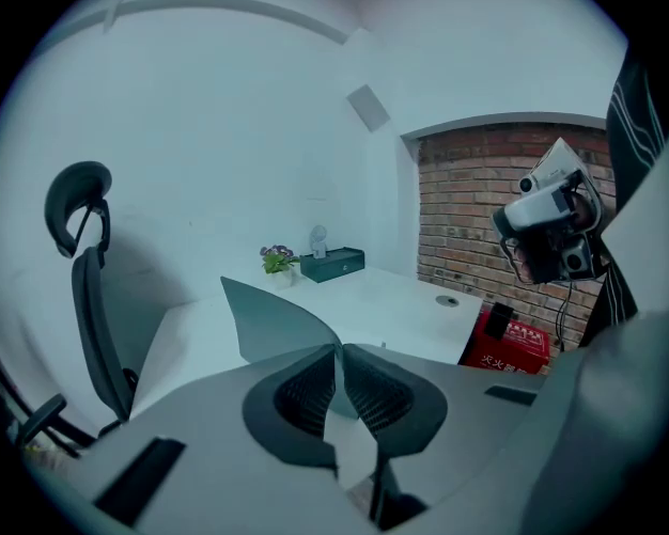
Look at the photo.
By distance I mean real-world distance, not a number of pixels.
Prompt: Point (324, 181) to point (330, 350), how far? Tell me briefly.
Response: About 0.684m.

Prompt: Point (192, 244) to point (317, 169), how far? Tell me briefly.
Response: About 0.537m.

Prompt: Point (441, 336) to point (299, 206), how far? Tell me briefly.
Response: About 0.607m.

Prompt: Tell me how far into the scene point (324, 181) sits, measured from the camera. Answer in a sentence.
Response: I'd estimate 0.633m.

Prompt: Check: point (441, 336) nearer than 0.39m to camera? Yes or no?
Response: Yes.

